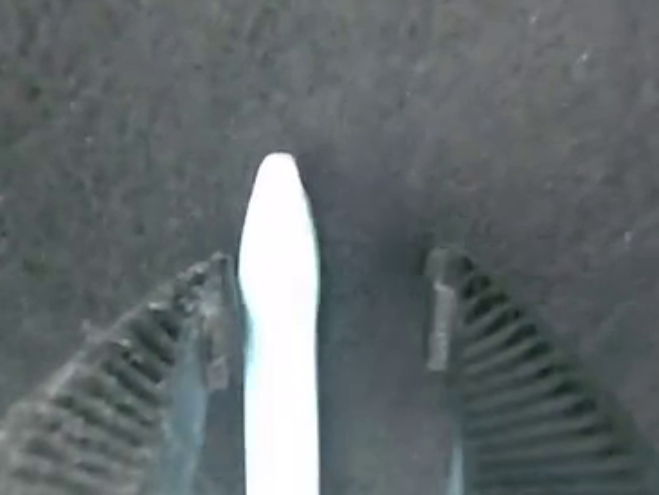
depth of the spot at (544,479)
~0.088 m.
Can you see whether the spot at (616,278) or the spot at (119,486) is farther from the camera?
The spot at (616,278).
hey which is further back, the spot at (566,440) or the spot at (258,285)
The spot at (258,285).
From where this photo was taken, how far away is the spot at (71,54)?
~0.113 m.
What's the distance to the spot at (497,333) from the camera position?
~0.108 m.
